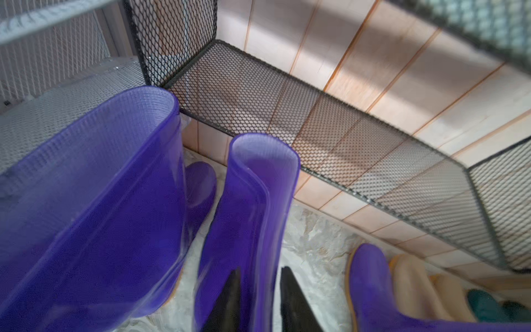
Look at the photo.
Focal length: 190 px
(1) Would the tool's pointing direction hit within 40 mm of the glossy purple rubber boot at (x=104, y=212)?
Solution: No.
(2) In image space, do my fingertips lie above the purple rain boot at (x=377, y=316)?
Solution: Yes.
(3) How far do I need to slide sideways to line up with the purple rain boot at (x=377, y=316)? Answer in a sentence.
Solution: The lateral offset of the purple rain boot at (x=377, y=316) from the gripper fingertips is 181 mm to the right.
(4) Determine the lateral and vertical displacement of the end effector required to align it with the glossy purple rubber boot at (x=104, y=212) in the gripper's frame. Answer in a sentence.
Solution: The gripper should go 79 mm to the left and 28 mm up.
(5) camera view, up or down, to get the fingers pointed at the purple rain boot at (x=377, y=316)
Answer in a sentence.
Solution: For the jaws to point directly at the purple rain boot at (x=377, y=316), the camera frame direction is down.
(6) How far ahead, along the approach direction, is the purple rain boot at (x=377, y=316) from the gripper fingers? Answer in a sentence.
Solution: Ignoring sideways offset, the purple rain boot at (x=377, y=316) is ahead of the fingertips along the gripper's axis by 99 mm.
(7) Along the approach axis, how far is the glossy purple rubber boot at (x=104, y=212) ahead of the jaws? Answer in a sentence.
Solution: Measured along the approach axis, the fingertips are short of the glossy purple rubber boot at (x=104, y=212) by 12 mm.
